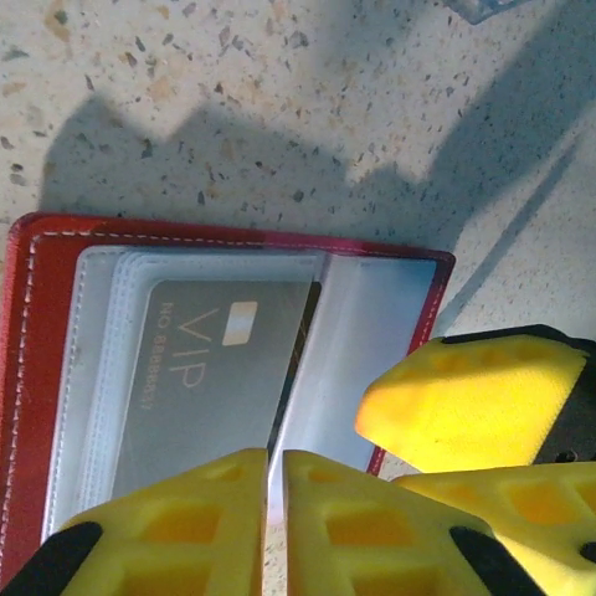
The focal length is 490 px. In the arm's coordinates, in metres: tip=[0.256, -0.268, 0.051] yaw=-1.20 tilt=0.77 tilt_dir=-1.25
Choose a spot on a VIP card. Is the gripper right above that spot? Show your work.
VIP card: pixel (205, 373)
Going straight down, the gripper lands at: (188, 402)
Gap right in the image: about 0.005 m
Gap up in the image: about 0.005 m
Image right, in the arm's axes = (cos(yaw), sin(yaw)) = (cos(-1.20), sin(-1.20)) = (0.362, -0.932)
Image up, in the arm's axes = (-sin(yaw), cos(yaw)) = (0.932, 0.362)
Move = gap right * image right + gap up * image up = 0.005 * (0.362, -0.932) + 0.005 * (0.932, 0.362) = (0.006, -0.003) m
New position = tip + move = (0.256, -0.268) + (0.006, -0.003) = (0.262, -0.271) m
Distance to move = sqrt(0.006^2 + (-0.003)^2) = 0.007 m
Lined up (within 0.02 m)? 0.007 < 0.02, so yes
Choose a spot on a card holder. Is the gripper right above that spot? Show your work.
Card holder: pixel (20, 373)
Going straight down, the gripper lands at: (188, 402)
Gap right in the image: about -0.031 m
Gap up in the image: about 0.022 m
Image right, in the arm's axes = (cos(yaw), sin(yaw)) = (cos(-1.20), sin(-1.20)) = (0.362, -0.932)
Image up, in the arm's axes = (-sin(yaw), cos(yaw)) = (0.932, 0.362)
Move = gap right * image right + gap up * image up = -0.031 * (0.362, -0.932) + 0.022 * (0.932, 0.362) = (0.009, 0.037) m
New position = tip + move = (0.256, -0.268) + (0.009, 0.037) = (0.265, -0.231) m
Distance to move = sqrt(0.009^2 + 0.037^2) = 0.038 m
Lined up (within 0.02 m)? 0.038 >= 0.02, so no
